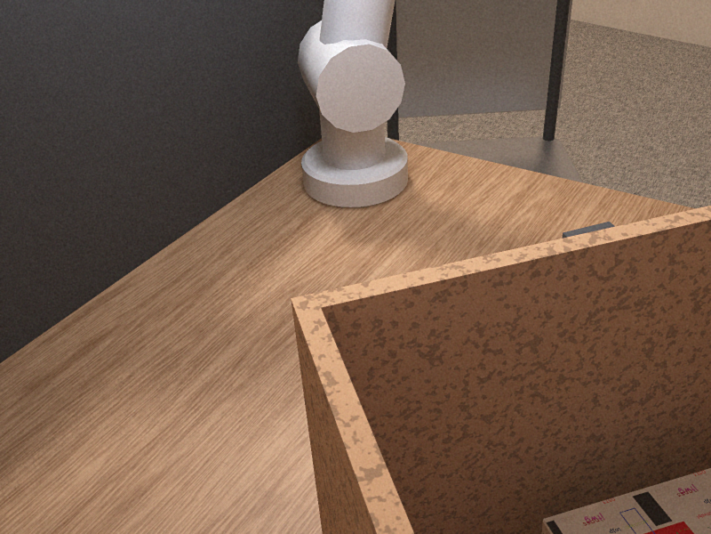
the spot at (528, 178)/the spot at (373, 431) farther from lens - the spot at (528, 178)
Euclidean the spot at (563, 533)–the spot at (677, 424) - 10.8 centimetres
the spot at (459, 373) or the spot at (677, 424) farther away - the spot at (677, 424)
